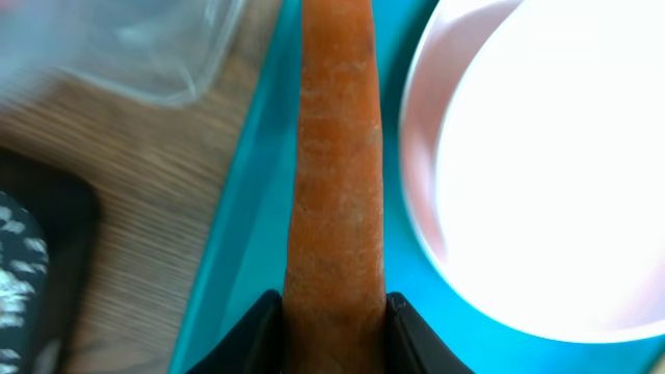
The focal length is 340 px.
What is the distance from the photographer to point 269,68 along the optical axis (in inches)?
5.27

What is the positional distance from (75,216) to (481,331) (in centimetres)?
19.9

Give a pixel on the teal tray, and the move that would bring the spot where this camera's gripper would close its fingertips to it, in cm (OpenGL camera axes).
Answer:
(244, 217), offset (-4.0, 2.0, -5.9)

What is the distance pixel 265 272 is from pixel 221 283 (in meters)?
0.021

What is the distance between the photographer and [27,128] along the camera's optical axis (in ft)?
0.492

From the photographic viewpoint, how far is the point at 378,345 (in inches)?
3.13

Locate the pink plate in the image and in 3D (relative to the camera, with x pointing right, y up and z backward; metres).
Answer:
(540, 165), at (0.093, 0.010, -0.151)

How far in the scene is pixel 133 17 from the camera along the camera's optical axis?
0.439 feet

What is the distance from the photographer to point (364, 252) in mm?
82

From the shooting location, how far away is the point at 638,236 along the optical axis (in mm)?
158

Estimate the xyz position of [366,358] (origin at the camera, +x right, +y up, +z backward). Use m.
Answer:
(0.008, -0.039, -0.077)

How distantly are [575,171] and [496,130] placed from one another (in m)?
0.043

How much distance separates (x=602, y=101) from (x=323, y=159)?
0.135 metres

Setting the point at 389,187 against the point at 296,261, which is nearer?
the point at 296,261

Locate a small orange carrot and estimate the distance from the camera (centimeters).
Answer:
(335, 156), 8.6 centimeters

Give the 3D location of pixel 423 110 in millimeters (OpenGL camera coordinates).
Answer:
(35, 30, -133)

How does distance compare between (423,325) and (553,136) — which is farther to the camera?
(553,136)

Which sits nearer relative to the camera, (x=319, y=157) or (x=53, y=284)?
(x=319, y=157)

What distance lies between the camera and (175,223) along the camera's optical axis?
162 mm

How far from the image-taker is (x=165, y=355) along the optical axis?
0.179 metres
